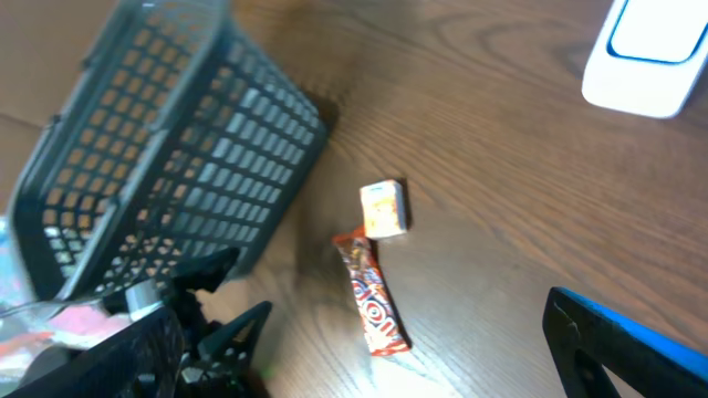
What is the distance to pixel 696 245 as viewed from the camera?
13.43 inches

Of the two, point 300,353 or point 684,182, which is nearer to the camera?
point 684,182

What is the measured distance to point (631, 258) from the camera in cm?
36.4

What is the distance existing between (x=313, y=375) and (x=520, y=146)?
1.380ft

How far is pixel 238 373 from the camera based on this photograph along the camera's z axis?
38.4 centimetres

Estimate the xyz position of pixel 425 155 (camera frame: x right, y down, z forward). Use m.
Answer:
(0.107, -0.060, 0.513)

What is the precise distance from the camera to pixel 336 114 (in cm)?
62.1

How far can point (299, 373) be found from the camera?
0.53 meters

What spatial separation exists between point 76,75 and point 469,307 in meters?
0.82

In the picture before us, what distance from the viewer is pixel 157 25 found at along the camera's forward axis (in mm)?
565

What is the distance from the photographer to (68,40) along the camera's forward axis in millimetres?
661

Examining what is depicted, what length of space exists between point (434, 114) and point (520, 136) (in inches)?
4.94

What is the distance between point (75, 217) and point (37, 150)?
11.8 centimetres

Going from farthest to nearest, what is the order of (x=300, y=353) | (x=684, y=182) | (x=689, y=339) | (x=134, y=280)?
(x=300, y=353) → (x=134, y=280) → (x=684, y=182) → (x=689, y=339)

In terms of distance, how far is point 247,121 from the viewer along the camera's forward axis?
460 millimetres

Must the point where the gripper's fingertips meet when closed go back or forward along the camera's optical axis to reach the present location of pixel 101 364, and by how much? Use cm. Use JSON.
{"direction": "back", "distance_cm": 2.8}

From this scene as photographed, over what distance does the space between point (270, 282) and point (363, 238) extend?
0.644ft

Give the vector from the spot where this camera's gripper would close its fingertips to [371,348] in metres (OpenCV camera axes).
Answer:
(0.027, 0.163, 0.372)

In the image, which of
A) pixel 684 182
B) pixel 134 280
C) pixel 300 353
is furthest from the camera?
pixel 300 353

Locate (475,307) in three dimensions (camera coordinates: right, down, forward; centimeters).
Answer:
(14.8, 13.2, 42.6)

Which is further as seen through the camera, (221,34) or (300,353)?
(300,353)

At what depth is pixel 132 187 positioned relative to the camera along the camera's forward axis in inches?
14.83

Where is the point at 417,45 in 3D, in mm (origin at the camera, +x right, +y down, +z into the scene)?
(107, -242, 572)

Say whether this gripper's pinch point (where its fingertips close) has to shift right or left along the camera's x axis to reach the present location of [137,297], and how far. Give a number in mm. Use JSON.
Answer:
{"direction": "left", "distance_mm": 200}

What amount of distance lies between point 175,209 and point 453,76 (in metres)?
0.42

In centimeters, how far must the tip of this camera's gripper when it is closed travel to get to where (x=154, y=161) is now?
36.2

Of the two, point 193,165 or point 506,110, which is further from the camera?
point 506,110
